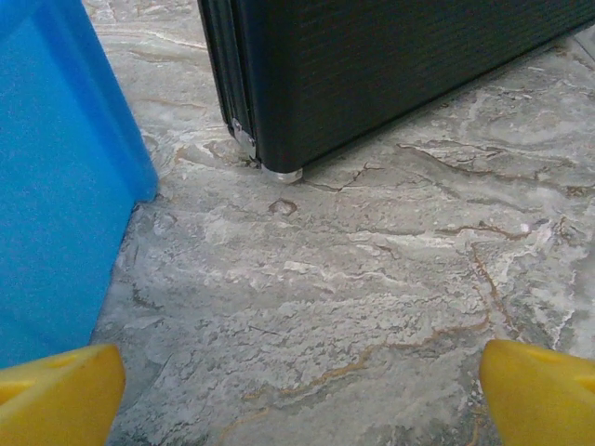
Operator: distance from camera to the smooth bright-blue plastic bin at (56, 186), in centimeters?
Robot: about 12.5 centimeters
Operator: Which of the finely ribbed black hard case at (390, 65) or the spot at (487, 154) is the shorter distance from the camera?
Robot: the finely ribbed black hard case at (390, 65)
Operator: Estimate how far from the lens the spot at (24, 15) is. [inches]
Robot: about 4.0 inches
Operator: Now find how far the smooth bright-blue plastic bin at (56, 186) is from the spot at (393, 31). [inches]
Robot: about 5.7 inches
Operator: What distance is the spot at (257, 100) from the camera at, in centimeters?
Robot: about 15.1 centimeters
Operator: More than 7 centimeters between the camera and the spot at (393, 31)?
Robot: yes
